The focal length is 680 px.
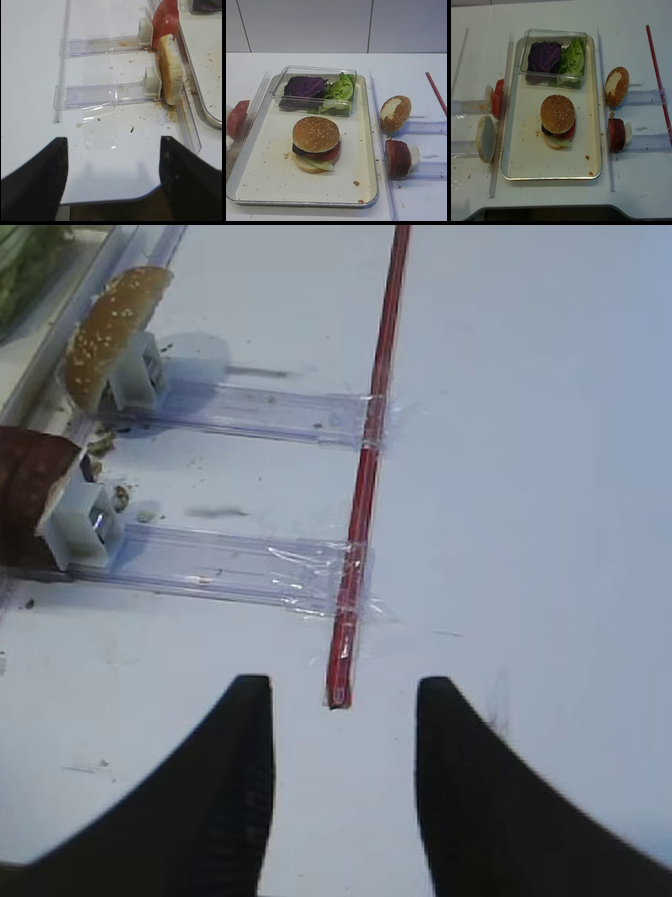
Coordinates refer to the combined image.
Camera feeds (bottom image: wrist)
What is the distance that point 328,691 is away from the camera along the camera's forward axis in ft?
0.99

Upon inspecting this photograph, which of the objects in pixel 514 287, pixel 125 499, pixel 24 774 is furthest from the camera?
pixel 514 287

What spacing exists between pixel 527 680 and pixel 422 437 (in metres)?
0.15

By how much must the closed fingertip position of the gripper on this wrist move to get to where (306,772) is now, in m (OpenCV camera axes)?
(-0.013, 0.058, 0.164)

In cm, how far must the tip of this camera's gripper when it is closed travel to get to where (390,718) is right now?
18.2

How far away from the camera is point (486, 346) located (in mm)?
435

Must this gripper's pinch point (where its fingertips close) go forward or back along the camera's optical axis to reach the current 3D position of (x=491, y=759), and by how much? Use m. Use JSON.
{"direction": "back", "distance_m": 0.032}

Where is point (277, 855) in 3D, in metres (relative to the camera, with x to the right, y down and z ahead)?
(-0.022, 0.112, 0.267)

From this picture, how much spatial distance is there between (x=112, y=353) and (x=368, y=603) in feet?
0.56

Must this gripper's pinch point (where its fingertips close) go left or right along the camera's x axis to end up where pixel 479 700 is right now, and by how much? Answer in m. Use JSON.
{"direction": "right", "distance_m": 0.062}

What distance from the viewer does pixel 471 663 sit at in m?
0.31

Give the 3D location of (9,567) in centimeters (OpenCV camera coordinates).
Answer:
(-14.9, 0.3, 31.5)

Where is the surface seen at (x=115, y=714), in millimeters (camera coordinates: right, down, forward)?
(-94, 65, 297)

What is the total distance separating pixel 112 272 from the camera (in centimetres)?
46.7

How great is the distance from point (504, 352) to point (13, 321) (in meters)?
0.31

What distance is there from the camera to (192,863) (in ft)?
0.22

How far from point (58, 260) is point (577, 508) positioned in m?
0.37

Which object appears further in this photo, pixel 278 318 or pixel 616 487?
pixel 278 318

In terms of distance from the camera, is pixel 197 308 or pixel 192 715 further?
pixel 197 308

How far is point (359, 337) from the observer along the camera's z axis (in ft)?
1.44

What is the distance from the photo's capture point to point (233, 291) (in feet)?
1.51

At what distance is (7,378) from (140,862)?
16.03 inches

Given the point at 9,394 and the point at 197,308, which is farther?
the point at 197,308

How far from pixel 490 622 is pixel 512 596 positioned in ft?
0.06

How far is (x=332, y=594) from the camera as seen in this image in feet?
1.09

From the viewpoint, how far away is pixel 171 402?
40.2 cm

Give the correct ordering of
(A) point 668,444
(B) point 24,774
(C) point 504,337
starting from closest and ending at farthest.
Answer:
1. (B) point 24,774
2. (A) point 668,444
3. (C) point 504,337
